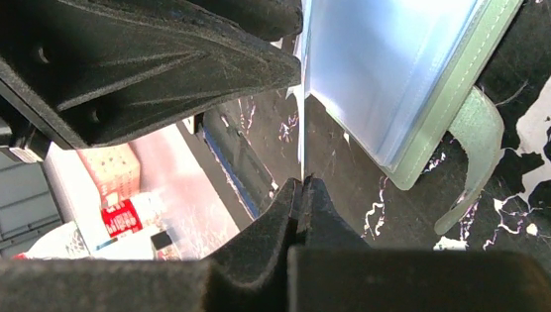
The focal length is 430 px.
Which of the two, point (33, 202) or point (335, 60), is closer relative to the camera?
point (335, 60)

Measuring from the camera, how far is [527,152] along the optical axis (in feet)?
0.427

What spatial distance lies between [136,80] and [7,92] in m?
0.036

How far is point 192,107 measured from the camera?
15.7cm

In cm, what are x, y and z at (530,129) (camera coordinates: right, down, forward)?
(8.0, -0.8, 12.6)

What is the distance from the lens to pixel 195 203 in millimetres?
542

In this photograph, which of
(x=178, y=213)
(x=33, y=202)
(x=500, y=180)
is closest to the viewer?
(x=500, y=180)

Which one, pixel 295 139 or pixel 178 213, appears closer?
pixel 295 139

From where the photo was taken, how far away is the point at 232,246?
0.087m

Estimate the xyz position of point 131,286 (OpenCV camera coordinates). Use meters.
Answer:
(-0.010, 0.010, 0.033)

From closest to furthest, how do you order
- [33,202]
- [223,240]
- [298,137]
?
[298,137] → [223,240] → [33,202]

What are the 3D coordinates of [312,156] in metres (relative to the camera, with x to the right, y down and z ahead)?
(0.022, 0.000, 0.251)

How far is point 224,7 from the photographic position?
157 millimetres

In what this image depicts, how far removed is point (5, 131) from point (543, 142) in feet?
0.555

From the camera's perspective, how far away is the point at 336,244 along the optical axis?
0.084m

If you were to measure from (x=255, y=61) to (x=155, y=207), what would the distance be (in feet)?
2.303

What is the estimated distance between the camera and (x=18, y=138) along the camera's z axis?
5.78 inches

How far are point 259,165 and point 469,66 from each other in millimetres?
219

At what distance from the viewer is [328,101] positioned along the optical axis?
20.4 centimetres

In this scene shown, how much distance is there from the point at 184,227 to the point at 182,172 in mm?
144

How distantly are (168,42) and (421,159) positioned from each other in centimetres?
10.4

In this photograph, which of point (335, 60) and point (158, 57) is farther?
point (335, 60)

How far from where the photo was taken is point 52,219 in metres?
2.412
